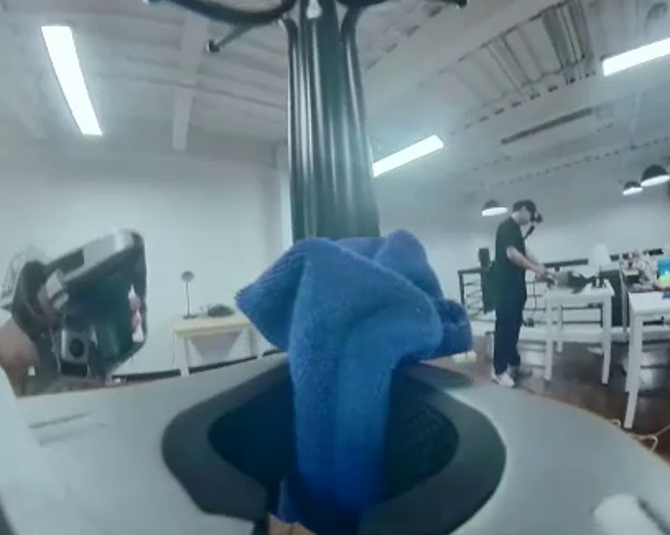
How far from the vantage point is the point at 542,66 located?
5.143 feet

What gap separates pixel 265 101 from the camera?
2330mm

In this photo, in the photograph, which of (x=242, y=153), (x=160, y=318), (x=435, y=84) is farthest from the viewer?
(x=242, y=153)

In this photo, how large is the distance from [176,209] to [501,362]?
379.4cm

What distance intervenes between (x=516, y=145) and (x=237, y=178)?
12.841 feet

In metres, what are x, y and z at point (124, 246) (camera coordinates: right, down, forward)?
(-0.184, -0.013, 0.180)

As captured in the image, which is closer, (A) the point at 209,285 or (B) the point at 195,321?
(B) the point at 195,321

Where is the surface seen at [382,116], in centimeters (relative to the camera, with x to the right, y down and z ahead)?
(60.4, -190.0, 274.9)

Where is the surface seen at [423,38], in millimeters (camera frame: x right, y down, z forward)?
(698, -1764, 1391)

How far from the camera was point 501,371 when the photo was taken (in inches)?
79.25

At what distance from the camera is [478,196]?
6.01 metres

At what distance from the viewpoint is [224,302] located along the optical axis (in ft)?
9.81

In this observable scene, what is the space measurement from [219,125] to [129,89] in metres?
1.18

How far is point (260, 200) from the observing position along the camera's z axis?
3268 mm

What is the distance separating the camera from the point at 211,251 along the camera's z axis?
9.511ft

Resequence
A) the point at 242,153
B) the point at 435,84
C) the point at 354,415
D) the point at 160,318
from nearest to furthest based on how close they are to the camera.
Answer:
the point at 354,415, the point at 435,84, the point at 160,318, the point at 242,153

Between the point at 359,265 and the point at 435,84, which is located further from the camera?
the point at 435,84

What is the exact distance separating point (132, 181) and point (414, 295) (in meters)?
3.36

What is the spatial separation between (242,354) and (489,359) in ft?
9.65

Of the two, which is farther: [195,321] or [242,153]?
[242,153]

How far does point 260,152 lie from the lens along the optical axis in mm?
3238

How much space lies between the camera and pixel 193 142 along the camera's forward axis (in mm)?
2671

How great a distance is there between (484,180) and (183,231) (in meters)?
5.46
